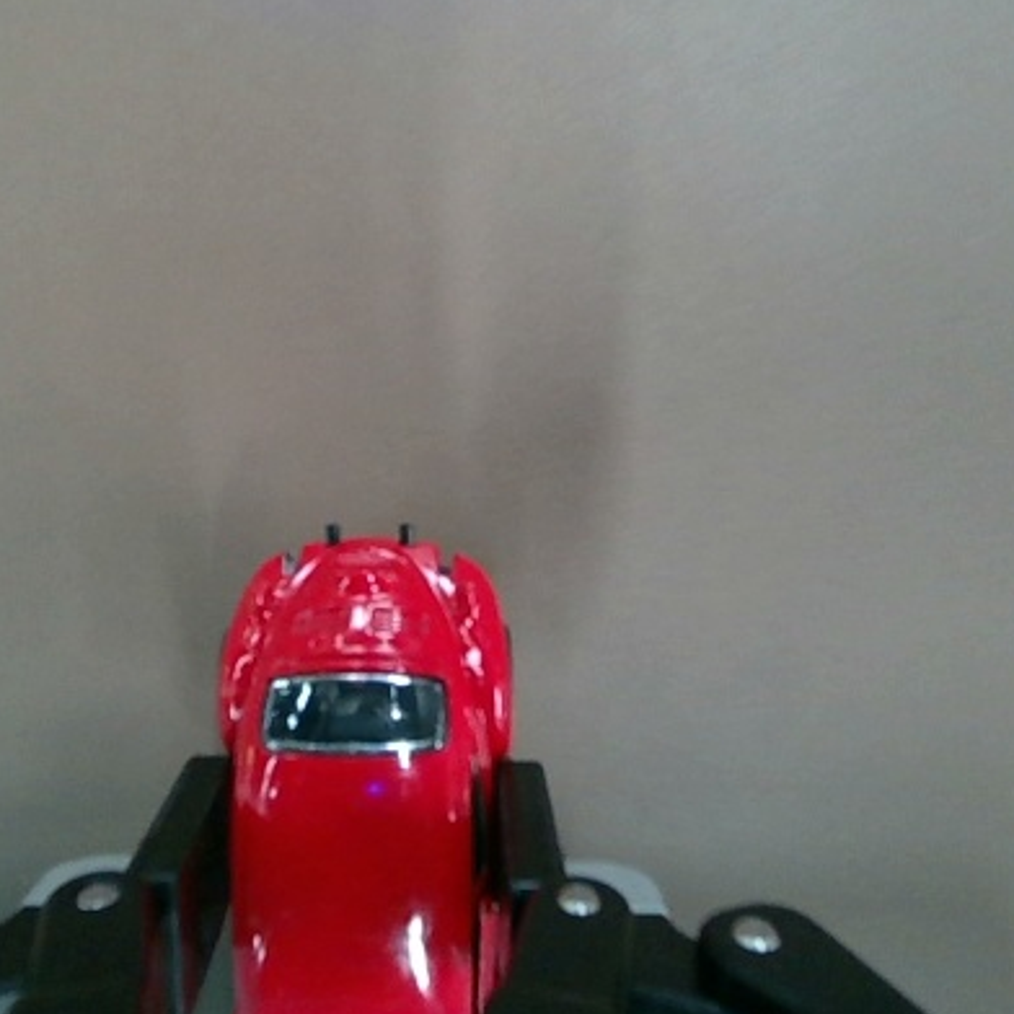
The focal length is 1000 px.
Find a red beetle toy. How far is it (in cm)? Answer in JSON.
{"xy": [368, 826], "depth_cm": 13.5}
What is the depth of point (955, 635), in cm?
17.9
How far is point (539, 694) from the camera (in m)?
0.181
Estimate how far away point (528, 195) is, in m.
0.172
